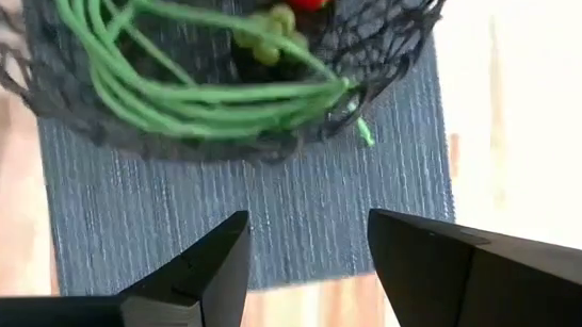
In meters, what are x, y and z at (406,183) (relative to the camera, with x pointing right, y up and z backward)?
(0.106, -0.019, -0.320)

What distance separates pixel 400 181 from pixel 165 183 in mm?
210

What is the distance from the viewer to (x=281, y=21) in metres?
0.237

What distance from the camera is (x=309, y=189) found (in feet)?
1.014

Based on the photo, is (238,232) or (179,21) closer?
(238,232)

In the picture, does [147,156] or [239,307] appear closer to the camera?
[239,307]

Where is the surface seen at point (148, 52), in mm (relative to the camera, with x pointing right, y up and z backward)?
(-122, 95, -291)

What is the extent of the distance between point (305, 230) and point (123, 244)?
0.520ft

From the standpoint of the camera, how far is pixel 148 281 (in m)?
0.061

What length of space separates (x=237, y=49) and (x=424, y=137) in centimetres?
18.9

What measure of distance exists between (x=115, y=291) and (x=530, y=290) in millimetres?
317

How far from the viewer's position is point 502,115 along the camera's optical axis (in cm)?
33.2

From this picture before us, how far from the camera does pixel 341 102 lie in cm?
21.8

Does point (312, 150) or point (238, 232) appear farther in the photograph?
point (312, 150)

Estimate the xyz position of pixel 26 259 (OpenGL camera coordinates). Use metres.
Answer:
(-0.225, -0.082, -0.283)

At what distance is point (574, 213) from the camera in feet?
1.118

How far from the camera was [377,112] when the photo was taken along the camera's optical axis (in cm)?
31.9

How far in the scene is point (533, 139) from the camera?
0.336 m

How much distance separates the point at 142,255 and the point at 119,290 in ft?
0.116

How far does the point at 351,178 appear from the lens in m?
0.314

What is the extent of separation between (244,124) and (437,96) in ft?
0.655
